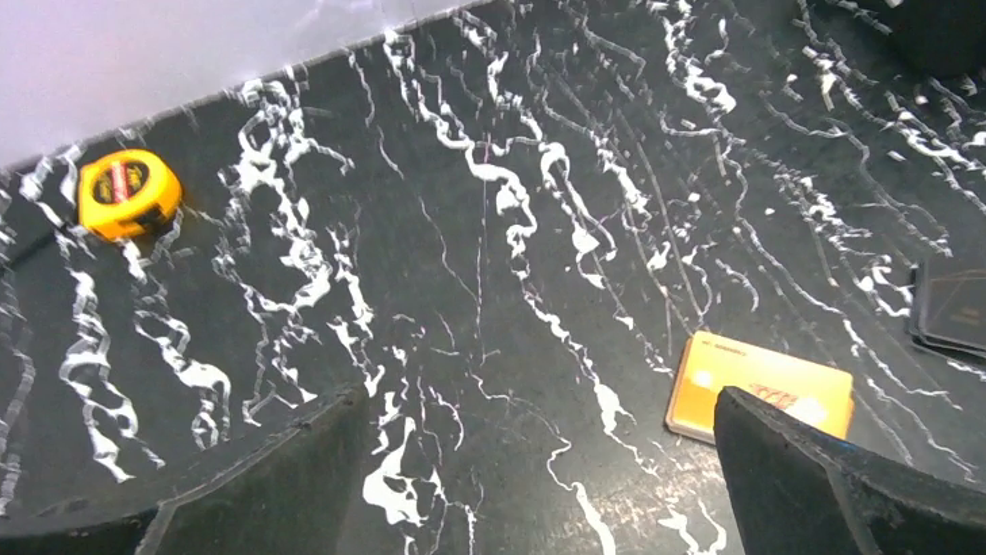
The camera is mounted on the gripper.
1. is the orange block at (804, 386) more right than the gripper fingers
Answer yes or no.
yes
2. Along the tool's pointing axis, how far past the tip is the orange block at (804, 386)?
9.3 cm
